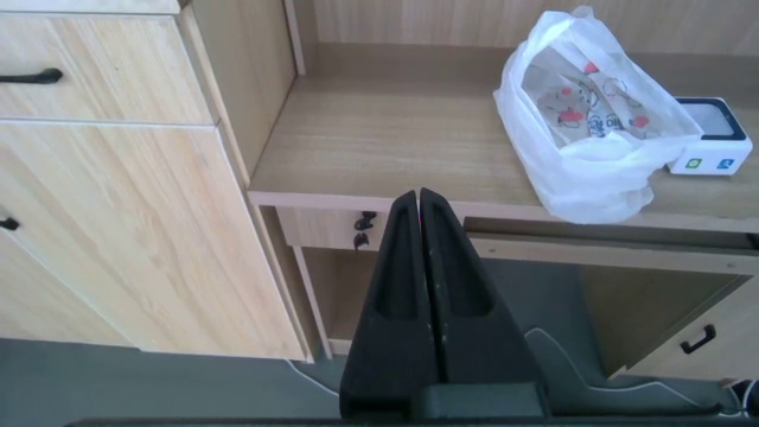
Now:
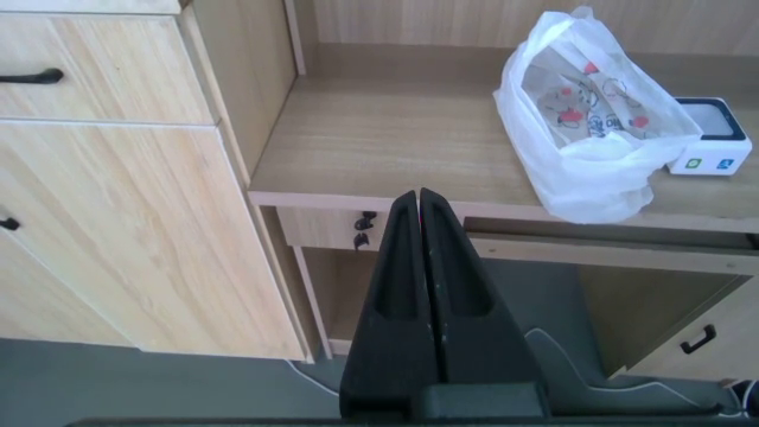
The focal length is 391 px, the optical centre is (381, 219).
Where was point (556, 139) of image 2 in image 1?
[556, 139]
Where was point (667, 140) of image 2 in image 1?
[667, 140]
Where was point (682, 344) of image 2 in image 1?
[682, 344]
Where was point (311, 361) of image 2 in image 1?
[311, 361]
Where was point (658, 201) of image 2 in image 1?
[659, 200]
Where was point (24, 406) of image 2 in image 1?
[24, 406]
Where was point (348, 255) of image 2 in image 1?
[348, 255]
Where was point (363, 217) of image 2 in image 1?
[363, 217]
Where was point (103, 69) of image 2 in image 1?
[103, 69]
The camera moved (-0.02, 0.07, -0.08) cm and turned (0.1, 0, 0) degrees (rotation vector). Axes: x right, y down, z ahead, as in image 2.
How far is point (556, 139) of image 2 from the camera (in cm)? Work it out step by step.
Match in image 1: (556, 139)
Lens distortion: small
Corrected for the turn = (556, 139) rotated by (-0.1, 0, 0) degrees = (556, 140)
Parallax in y = 140 - 139 = 1 px, too small to triangulate
Depth by eye ≈ 50.9 cm
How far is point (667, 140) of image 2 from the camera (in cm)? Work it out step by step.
Match in image 1: (667, 140)
Lens distortion: small
Corrected for the turn = (667, 140) rotated by (-0.1, 0, 0) degrees = (667, 141)
Parallax in y = 141 - 140 = 1 px, too small to triangulate
Depth by eye ≈ 51.2 cm
